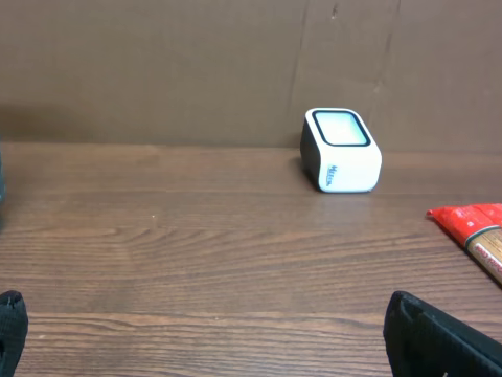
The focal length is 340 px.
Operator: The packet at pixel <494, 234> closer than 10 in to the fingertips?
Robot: no
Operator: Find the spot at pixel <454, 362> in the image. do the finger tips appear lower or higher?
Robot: higher
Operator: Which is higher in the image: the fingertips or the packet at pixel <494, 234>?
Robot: the packet at pixel <494, 234>
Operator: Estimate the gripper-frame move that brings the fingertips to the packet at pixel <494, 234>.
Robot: right 12.4 in, down 5.1 in and forward 9.3 in
